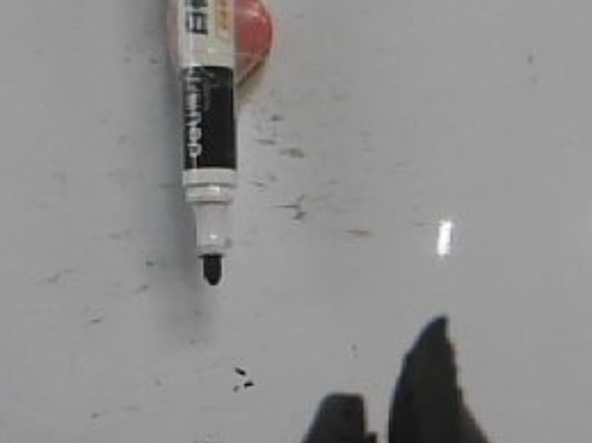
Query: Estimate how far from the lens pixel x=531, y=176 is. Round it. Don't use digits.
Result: thirteen inches
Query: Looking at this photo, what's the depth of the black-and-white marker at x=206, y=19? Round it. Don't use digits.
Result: twelve inches
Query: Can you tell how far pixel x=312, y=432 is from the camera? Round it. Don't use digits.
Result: five inches
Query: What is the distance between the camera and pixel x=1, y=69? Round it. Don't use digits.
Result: thirteen inches
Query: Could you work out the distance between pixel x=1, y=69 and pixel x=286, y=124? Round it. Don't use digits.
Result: three inches
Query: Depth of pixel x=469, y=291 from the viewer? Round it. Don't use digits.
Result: thirteen inches
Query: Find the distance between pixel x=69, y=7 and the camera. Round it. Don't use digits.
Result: thirteen inches
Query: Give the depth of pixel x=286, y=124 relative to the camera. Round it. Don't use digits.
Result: thirteen inches
